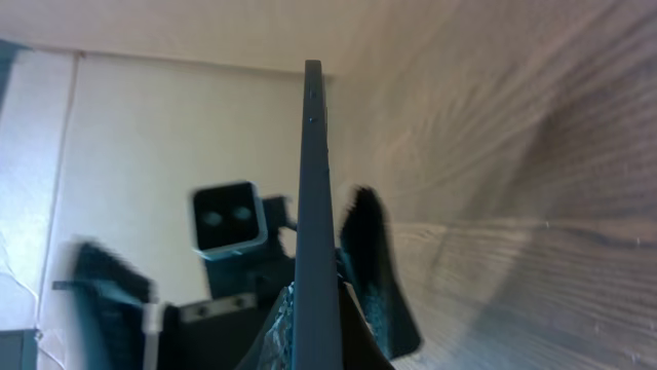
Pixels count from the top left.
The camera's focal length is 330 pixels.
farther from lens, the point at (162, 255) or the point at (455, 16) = the point at (162, 255)
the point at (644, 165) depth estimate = 16.6 cm
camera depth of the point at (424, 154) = 38.8 cm
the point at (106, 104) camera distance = 85.9 cm
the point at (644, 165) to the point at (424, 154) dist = 22.8 cm
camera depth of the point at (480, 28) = 28.5 cm
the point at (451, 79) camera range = 33.1 cm
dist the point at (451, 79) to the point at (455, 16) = 5.9 cm
